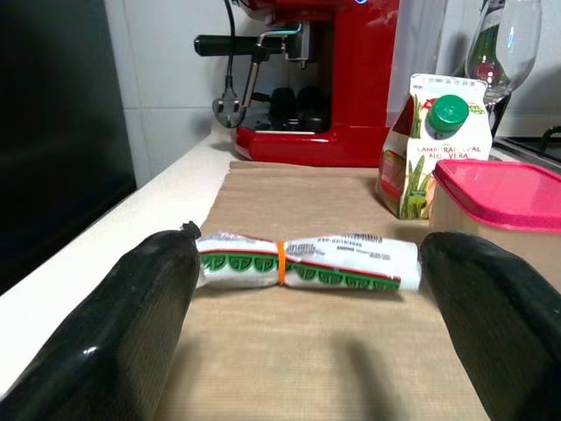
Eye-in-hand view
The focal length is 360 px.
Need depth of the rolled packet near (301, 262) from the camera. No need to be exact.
18 centimetres.
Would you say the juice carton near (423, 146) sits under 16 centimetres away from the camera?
Nope.
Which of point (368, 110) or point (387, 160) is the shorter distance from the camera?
Point (387, 160).
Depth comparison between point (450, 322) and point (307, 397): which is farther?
Point (307, 397).
